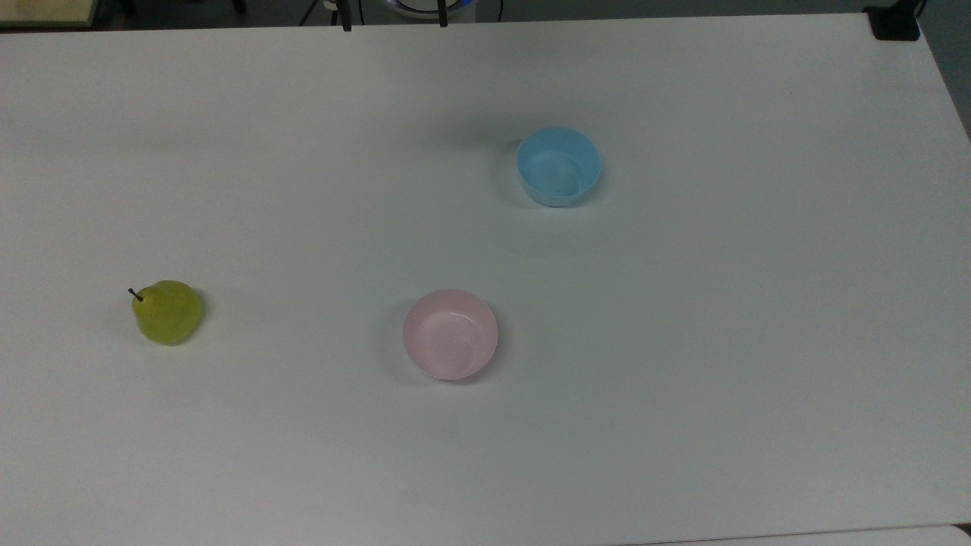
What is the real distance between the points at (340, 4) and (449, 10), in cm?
10.1
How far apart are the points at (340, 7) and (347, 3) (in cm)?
2.0
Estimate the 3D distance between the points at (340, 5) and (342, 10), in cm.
0.5
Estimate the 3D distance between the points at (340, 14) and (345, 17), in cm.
0.6
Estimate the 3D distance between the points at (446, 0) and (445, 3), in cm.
0.4
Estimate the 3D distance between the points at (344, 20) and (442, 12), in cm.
9.3
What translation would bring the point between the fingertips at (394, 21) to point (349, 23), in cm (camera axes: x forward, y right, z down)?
-0.8, -4.3, 0.4
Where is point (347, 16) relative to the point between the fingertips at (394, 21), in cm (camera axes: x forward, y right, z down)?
-1.2, -4.3, -0.1
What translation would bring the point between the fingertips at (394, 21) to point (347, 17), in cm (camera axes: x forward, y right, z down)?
-1.2, -4.3, 0.1
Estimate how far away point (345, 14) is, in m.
0.632
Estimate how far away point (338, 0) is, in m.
0.619
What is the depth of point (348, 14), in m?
0.643
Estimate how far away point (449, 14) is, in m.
0.640
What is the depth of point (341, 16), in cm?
63.3
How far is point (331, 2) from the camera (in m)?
0.622
